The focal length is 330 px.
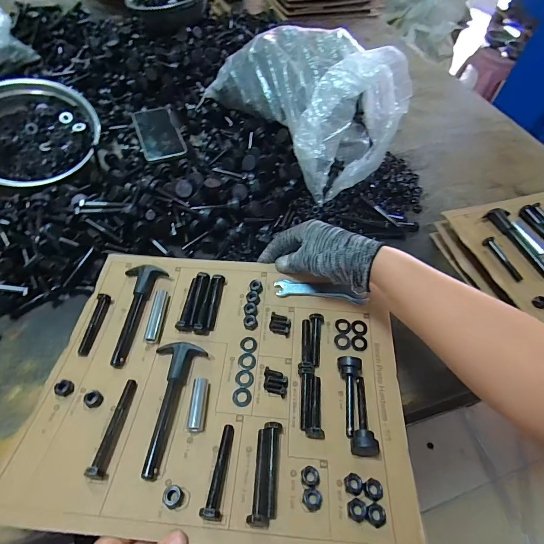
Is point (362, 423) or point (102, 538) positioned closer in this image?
point (102, 538)

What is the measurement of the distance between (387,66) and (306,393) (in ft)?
1.671

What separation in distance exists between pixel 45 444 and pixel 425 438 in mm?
1094

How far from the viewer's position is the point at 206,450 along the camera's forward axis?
32.0 cm

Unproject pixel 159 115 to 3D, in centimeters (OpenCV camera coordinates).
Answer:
(-23.2, -32.4, 69.0)

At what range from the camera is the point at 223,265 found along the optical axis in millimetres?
455

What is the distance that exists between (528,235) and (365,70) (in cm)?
36.2

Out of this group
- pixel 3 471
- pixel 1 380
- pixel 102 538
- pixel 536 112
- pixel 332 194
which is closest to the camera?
pixel 102 538

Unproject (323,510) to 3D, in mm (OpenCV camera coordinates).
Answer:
(45, 209, 291)

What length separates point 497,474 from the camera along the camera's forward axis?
0.962 meters

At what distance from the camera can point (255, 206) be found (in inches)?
20.89

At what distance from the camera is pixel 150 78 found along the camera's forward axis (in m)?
0.761

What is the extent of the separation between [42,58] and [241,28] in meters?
0.475

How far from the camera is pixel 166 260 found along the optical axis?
1.498 ft

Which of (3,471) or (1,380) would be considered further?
(1,380)

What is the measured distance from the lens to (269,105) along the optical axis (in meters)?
0.597

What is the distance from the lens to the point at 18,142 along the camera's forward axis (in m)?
0.583

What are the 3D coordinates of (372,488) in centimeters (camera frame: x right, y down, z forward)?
(9.1, 19.6, 30.1)

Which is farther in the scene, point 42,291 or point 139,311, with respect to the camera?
point 42,291

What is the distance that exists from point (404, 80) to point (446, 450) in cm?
105.1

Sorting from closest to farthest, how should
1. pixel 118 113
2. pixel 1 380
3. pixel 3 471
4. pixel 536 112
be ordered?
pixel 3 471 → pixel 1 380 → pixel 118 113 → pixel 536 112

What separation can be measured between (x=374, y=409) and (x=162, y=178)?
45.8 cm

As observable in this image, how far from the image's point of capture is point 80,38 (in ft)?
2.614
